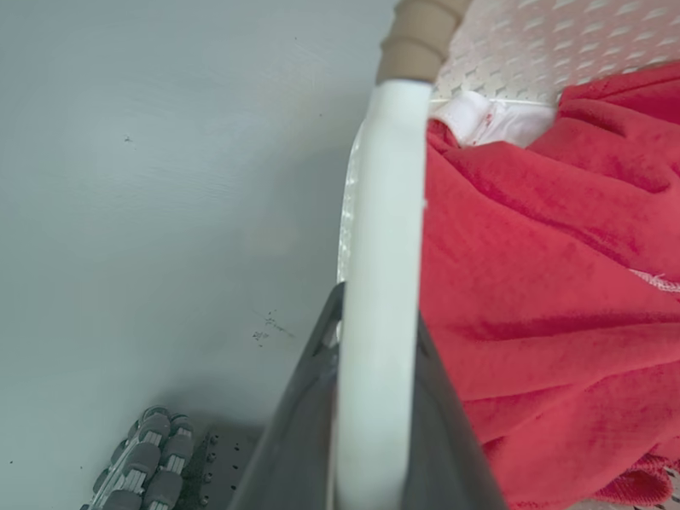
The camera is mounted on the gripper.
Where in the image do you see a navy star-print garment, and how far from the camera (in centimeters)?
I can't see the navy star-print garment here.
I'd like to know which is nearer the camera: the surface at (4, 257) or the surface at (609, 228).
The surface at (609, 228) is in front.
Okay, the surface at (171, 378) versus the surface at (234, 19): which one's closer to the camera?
That would be the surface at (234, 19).
